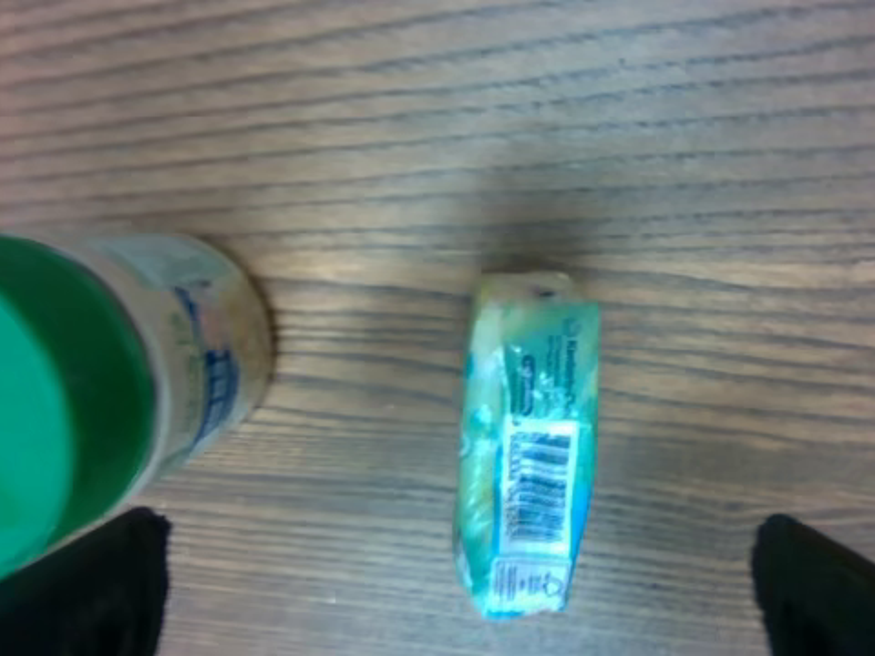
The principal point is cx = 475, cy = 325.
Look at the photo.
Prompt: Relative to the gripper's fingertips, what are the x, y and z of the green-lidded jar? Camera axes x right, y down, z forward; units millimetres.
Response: (-72, -32, 14)

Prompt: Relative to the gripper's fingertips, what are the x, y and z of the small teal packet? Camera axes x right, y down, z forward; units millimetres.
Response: (11, -27, 26)

